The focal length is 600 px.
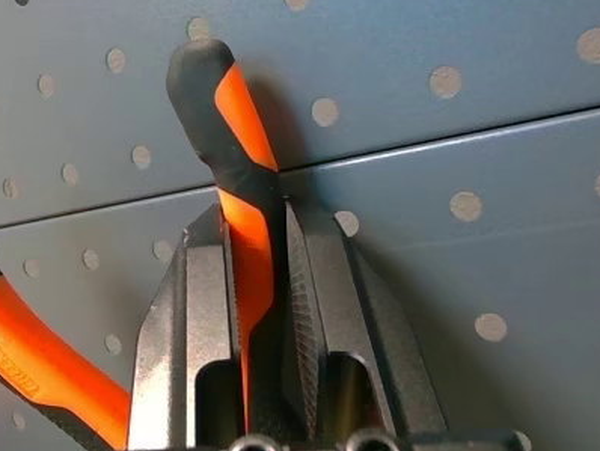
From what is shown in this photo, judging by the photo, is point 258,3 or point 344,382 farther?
point 258,3

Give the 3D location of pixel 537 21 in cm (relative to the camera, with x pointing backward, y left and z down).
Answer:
(-11.1, -4.3, -3.7)

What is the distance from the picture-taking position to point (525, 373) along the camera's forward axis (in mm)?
128

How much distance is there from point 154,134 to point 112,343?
0.203ft

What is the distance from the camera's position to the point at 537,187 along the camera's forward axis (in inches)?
4.65

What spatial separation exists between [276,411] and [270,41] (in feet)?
0.26

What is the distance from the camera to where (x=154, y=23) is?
5.38 inches

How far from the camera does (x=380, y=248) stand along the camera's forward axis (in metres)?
0.13

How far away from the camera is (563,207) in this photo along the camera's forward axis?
117mm

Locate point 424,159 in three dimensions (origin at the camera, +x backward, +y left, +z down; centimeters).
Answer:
(-12.4, -2.5, -1.4)

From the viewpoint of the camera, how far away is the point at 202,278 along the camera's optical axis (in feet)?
0.32

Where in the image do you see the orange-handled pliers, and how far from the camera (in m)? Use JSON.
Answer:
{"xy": [228, 150], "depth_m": 0.109}

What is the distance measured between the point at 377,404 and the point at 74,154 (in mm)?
110

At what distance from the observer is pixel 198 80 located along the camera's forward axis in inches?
4.12

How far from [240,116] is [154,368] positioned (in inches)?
1.89

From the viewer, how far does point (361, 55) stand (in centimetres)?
12.3

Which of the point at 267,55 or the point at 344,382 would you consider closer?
the point at 344,382
